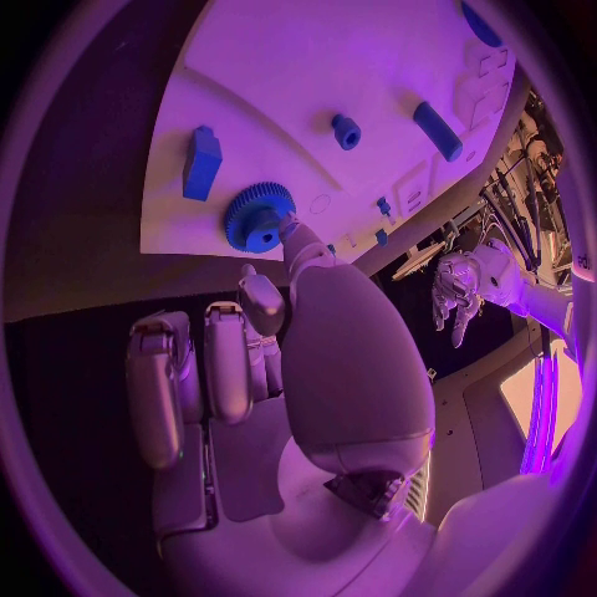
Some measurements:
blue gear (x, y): (258, 213)
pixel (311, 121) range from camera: 0.07 metres
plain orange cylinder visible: No
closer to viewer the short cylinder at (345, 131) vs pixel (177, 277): The short cylinder at (345, 131)
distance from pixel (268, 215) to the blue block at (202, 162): 0.06 metres
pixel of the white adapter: Not in frame
